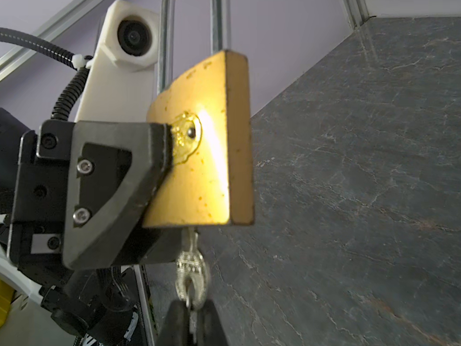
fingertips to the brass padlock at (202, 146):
51 mm.
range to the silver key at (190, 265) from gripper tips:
15 mm.
